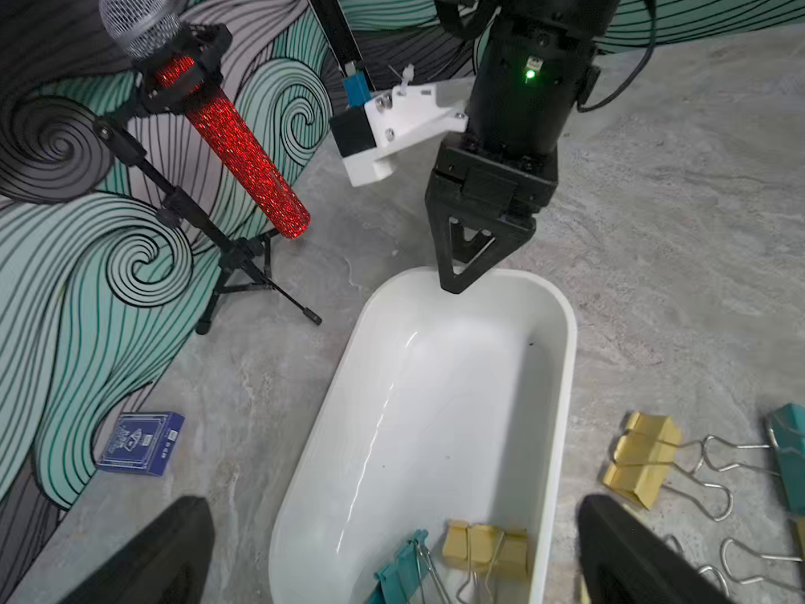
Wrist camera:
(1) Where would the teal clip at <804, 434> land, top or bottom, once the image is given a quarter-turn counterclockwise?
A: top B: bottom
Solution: A
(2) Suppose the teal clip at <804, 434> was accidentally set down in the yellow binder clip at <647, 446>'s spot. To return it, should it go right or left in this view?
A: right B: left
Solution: A
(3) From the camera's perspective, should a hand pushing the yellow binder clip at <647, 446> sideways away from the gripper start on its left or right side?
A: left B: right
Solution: A
